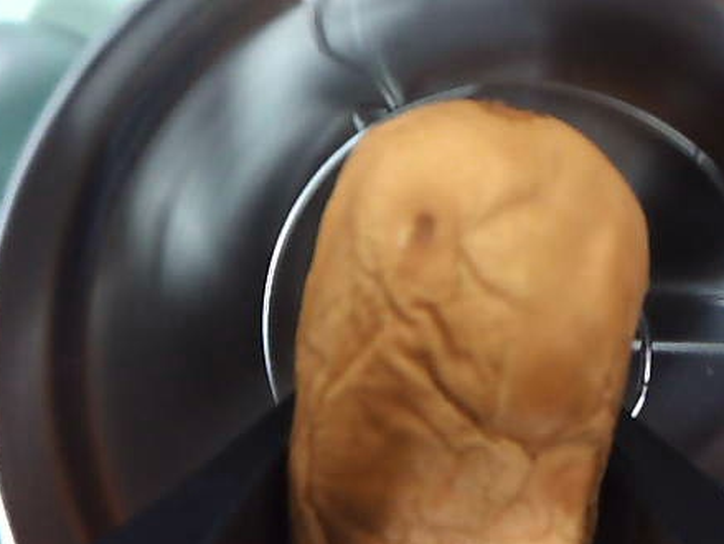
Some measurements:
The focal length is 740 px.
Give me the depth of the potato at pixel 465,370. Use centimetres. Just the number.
8.8
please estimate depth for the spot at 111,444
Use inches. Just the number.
5.9
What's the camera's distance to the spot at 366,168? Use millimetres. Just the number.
93
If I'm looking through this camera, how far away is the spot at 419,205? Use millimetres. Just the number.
89
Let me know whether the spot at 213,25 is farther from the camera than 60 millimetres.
yep
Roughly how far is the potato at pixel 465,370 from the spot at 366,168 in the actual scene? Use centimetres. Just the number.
2.8
